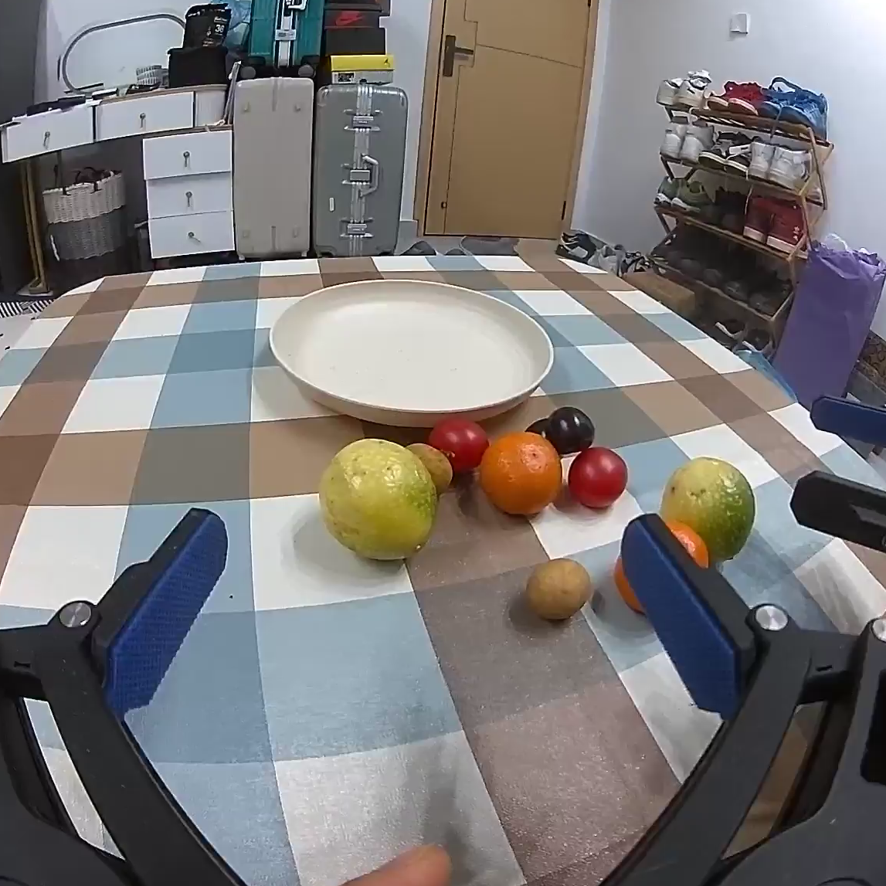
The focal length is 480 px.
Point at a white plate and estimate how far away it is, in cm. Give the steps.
Position in the image: (378, 350)
Edges: (270, 346), (552, 360)
Size in pixels = √((552 - 270)² + (360 - 346)²) = 282 px
Actual size ≈ 21.6 cm
Depth = focal length × actual size / size in pixels = 480 × 21.6 / 282 = 36.8 cm
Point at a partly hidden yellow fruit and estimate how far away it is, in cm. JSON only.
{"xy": [378, 497], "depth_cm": 19.7}
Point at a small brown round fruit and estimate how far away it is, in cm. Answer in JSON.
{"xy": [558, 587], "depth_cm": 18.4}
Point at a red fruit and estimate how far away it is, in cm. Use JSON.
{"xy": [597, 472], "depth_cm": 24.9}
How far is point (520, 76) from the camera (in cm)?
243.6
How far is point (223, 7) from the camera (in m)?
1.26
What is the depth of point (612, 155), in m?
2.62
